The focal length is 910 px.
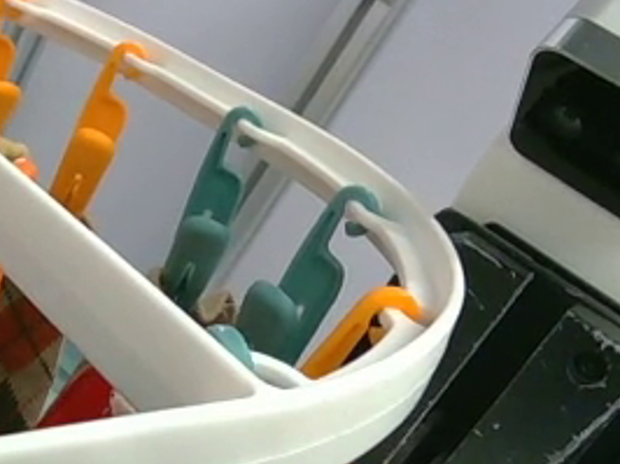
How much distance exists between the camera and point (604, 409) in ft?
0.680

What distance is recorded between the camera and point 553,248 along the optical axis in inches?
8.84

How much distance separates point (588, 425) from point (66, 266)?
12.4 cm

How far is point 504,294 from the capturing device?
21.4 cm

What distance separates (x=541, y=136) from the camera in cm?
22.0

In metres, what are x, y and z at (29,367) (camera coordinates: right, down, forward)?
(-0.061, 0.029, 0.191)

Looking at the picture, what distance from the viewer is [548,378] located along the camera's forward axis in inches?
8.24

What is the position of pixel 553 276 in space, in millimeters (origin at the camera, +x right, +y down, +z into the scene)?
(55, 11, 218)

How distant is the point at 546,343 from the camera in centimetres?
21.0

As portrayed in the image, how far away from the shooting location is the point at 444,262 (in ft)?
0.678

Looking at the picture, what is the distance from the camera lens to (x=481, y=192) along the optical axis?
23.4cm

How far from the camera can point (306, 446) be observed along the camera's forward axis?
5.06 inches

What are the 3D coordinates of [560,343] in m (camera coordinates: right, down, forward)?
(0.055, 0.025, 0.209)
